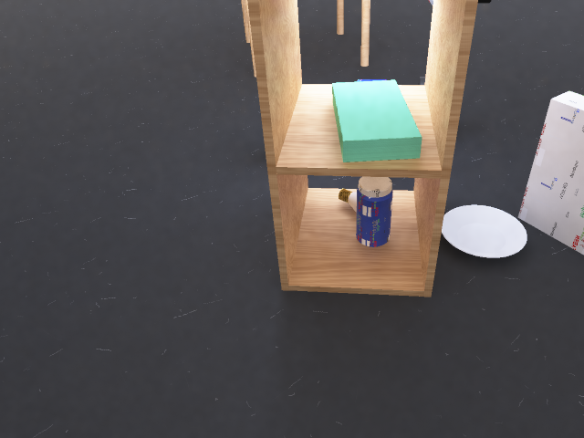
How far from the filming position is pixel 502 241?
0.900 m

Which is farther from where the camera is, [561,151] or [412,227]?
[412,227]

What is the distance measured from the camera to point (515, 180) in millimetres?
1066

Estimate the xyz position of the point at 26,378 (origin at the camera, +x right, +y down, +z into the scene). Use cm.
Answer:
(-39.8, 23.9, 74.5)

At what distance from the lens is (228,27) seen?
7.000ft

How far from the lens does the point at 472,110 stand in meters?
1.356

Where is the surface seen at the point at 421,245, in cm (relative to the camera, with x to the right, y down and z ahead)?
(23.8, 5.0, 86.7)

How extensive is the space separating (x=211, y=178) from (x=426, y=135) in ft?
1.914

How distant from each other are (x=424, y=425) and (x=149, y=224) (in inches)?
26.58

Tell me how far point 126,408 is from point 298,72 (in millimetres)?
619

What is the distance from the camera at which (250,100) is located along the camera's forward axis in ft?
4.921

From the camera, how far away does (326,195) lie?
1045 millimetres

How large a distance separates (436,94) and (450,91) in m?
0.129

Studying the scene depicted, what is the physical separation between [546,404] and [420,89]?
563 millimetres

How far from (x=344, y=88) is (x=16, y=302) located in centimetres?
68.3

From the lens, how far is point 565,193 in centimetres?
84.4

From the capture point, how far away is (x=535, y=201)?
90.6 centimetres

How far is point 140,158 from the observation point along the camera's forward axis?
1.254 metres

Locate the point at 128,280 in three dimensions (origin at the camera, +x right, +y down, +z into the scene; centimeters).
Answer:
(-29.9, 11.3, 89.7)
